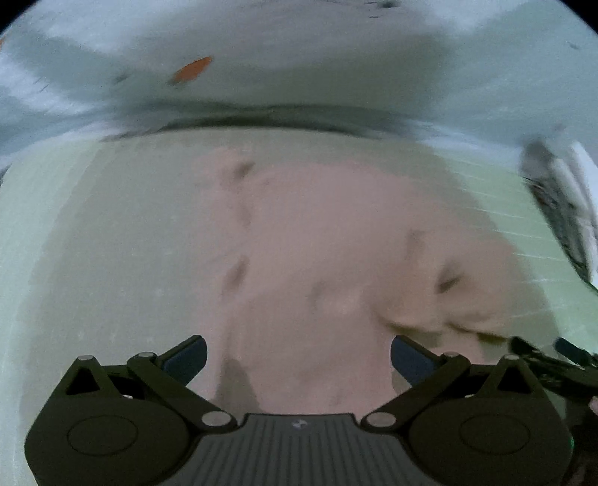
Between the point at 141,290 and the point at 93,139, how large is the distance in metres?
0.368

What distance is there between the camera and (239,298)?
9.20 inches

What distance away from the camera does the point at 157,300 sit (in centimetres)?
22.3

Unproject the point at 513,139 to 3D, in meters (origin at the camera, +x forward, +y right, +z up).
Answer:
(0.465, 0.520, 0.319)

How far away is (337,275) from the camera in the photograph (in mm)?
256

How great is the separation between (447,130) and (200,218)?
0.499m

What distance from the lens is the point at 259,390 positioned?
0.608ft

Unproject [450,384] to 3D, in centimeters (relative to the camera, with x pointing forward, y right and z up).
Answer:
(7.2, 4.7, -3.5)

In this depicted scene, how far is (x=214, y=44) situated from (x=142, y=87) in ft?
0.421

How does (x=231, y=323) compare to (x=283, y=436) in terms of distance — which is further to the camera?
(x=231, y=323)

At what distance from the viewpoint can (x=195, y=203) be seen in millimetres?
293

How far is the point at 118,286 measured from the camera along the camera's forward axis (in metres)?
0.224

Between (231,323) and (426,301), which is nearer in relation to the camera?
(231,323)

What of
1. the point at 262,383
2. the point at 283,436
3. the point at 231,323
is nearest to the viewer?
the point at 283,436

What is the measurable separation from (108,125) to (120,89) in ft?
0.313

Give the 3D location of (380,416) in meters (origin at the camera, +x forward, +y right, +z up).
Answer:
(0.060, 0.020, -0.036)

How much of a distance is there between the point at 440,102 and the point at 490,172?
0.195 metres

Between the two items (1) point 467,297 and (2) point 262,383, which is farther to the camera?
(1) point 467,297

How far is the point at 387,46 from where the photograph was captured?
0.939ft

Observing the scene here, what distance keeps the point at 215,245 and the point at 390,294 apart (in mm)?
176

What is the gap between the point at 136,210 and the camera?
0.916 ft

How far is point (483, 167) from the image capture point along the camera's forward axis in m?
0.461

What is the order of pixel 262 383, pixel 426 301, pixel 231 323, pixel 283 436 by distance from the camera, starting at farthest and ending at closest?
pixel 426 301
pixel 231 323
pixel 262 383
pixel 283 436
